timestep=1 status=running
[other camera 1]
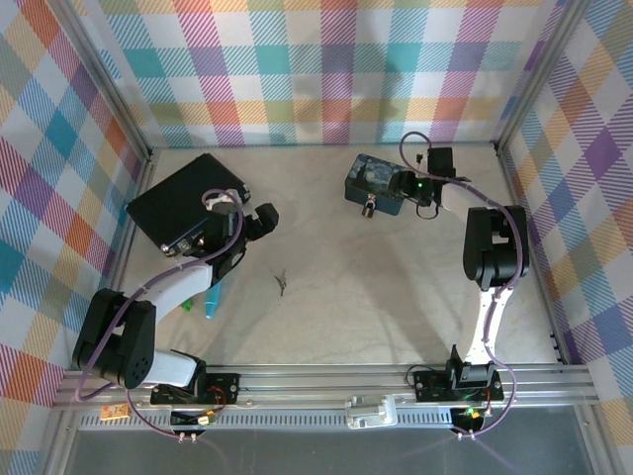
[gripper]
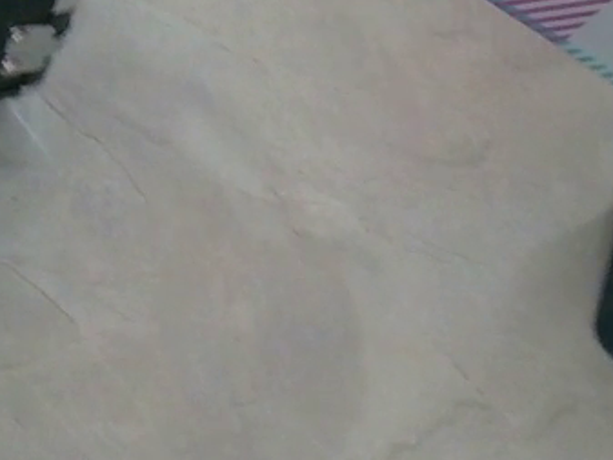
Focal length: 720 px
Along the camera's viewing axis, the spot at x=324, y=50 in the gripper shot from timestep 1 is 0.344m out.
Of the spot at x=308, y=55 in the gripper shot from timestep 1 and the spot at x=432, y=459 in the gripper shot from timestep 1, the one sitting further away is the spot at x=308, y=55 in the gripper shot from timestep 1.
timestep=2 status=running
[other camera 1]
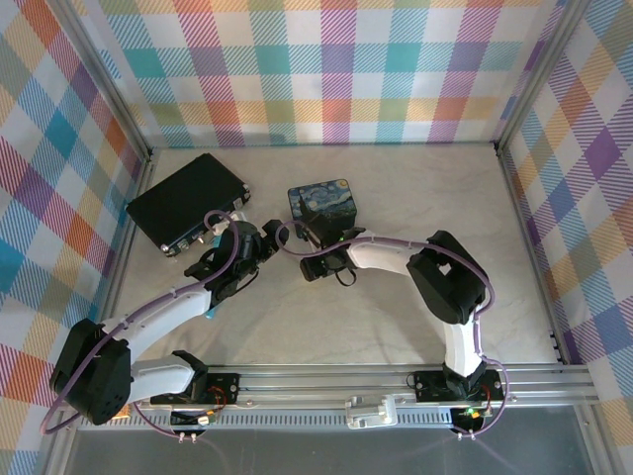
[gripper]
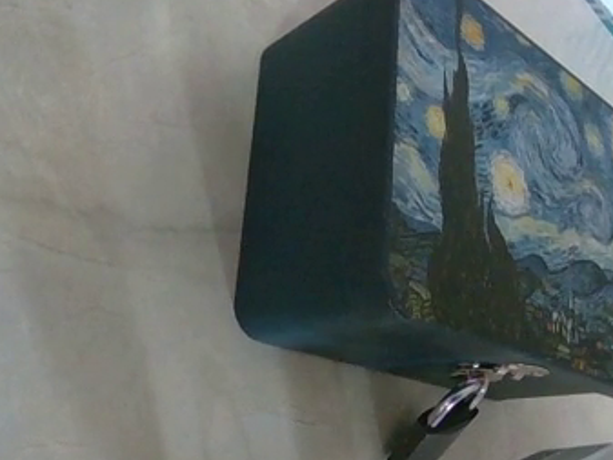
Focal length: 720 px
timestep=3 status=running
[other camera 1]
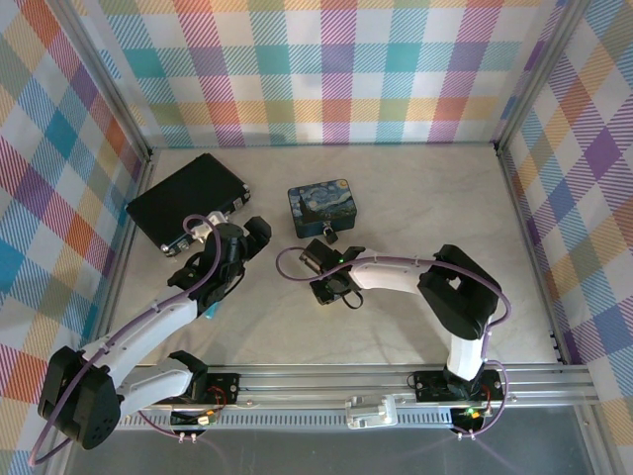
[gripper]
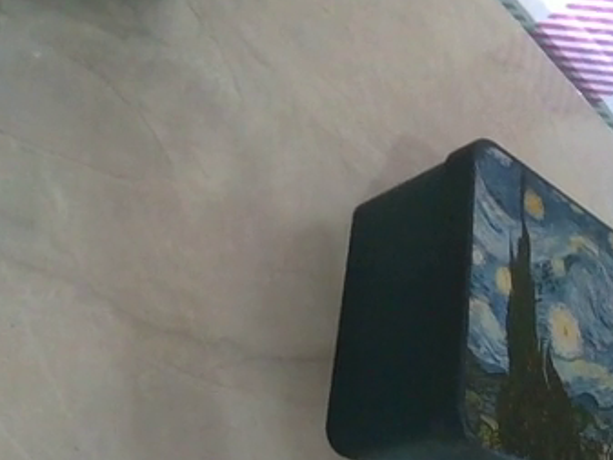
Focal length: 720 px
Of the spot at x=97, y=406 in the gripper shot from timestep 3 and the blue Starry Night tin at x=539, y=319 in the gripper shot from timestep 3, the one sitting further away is the blue Starry Night tin at x=539, y=319 in the gripper shot from timestep 3.
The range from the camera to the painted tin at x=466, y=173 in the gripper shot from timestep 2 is 0.235m.
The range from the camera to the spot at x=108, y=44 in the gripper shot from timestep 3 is 0.288m.
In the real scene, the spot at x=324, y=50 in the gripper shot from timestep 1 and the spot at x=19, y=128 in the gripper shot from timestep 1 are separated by 0.155m, point to point.
